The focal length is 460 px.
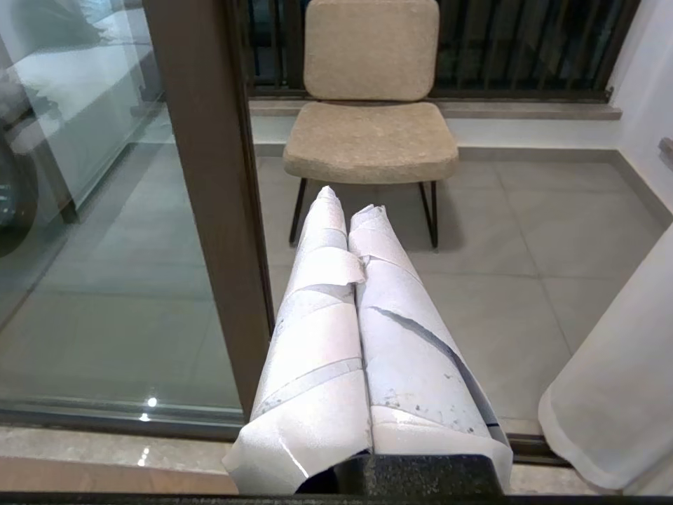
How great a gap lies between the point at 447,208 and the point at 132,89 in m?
1.731

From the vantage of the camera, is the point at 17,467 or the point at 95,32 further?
the point at 17,467

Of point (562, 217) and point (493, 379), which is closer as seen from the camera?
point (493, 379)

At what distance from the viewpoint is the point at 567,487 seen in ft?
3.863

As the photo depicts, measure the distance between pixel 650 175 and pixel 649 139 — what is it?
0.548 ft

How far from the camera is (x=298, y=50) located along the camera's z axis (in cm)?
225.0

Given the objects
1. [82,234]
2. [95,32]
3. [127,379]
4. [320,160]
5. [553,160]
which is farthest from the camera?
[553,160]

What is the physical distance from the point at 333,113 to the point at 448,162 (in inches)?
23.61

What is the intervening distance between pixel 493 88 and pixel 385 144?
916 millimetres

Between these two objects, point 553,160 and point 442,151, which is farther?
point 553,160

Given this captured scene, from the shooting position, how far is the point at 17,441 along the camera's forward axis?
1.208 m

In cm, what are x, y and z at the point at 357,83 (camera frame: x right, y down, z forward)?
(8.7, -73.7, 201.9)

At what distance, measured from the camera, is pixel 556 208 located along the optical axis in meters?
2.132

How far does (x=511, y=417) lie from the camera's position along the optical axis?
53.81 inches

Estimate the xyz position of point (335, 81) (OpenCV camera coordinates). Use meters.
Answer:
(-0.008, -0.746, 2.014)

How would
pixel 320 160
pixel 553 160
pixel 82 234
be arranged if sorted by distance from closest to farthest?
pixel 82 234 → pixel 320 160 → pixel 553 160

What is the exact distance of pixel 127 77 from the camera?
1.918 ft

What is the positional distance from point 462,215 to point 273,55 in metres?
1.211

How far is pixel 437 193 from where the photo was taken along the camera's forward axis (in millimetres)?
2228

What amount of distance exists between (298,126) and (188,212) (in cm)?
126.3

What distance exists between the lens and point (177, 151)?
64.9cm

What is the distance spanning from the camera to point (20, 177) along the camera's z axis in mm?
707

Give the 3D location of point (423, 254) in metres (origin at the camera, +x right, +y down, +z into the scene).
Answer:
(0.349, 0.012, 1.902)
